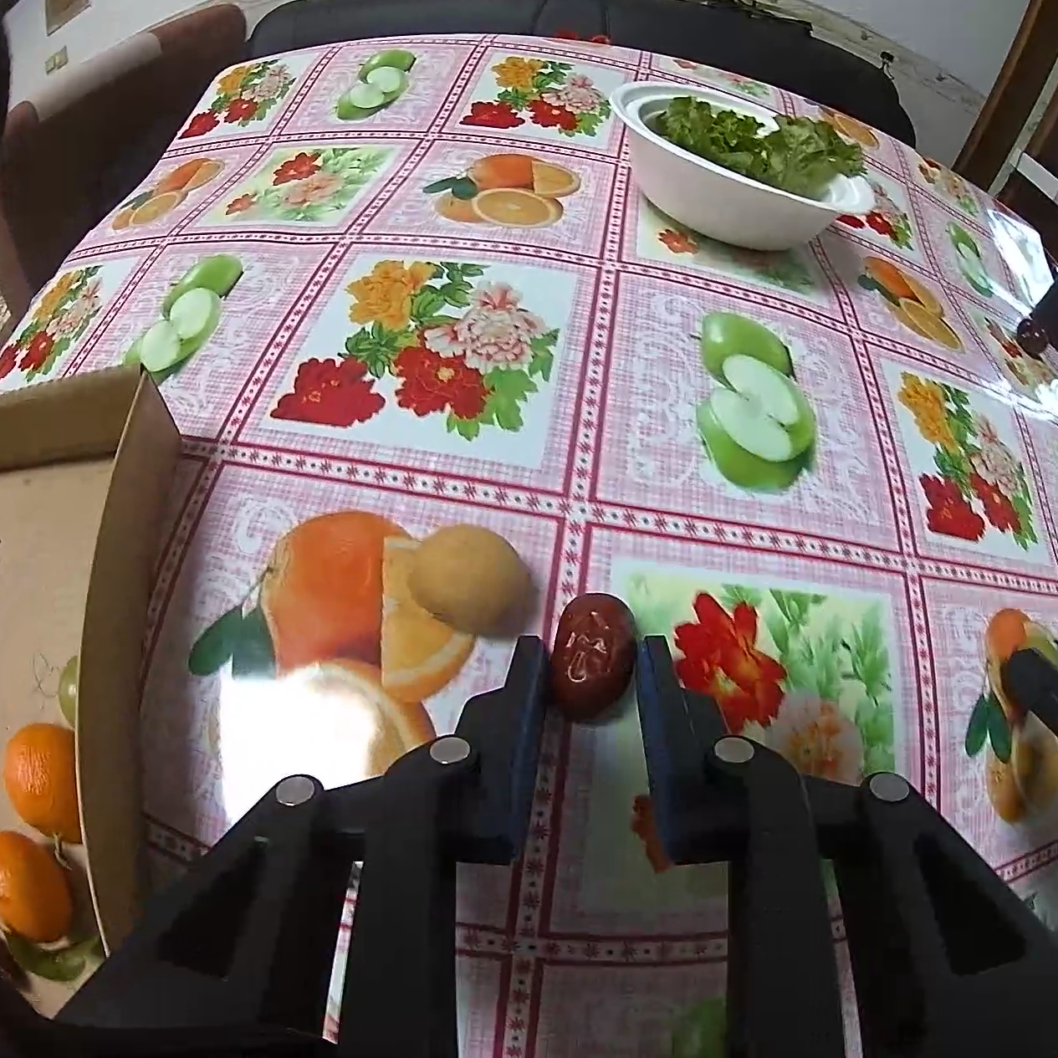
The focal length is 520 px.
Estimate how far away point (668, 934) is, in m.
0.097
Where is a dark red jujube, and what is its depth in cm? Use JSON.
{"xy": [593, 661], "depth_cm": 11.5}
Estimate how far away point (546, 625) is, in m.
0.133
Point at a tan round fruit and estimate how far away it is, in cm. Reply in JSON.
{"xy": [470, 575], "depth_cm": 11.4}
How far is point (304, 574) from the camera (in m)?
0.127
